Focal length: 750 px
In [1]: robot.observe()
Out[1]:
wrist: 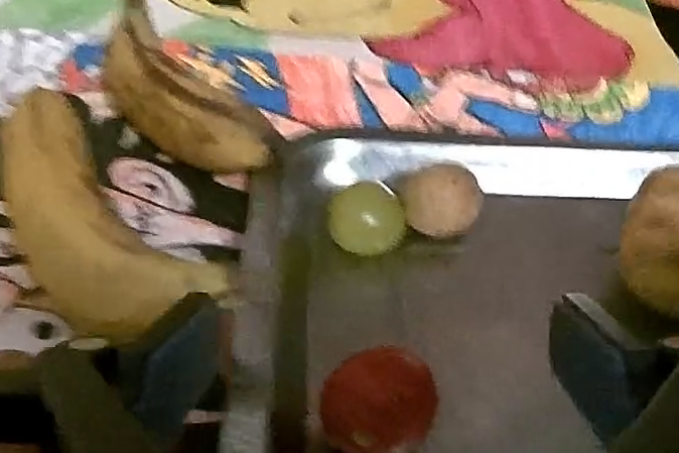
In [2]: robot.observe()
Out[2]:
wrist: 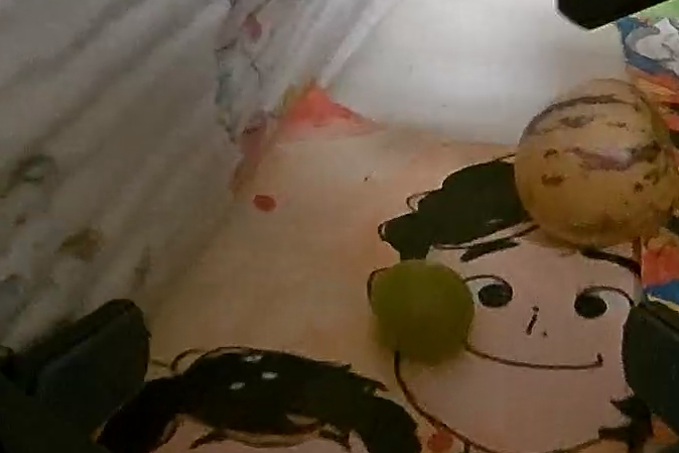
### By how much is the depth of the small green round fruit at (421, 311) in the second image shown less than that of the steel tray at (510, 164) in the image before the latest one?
10.6 cm

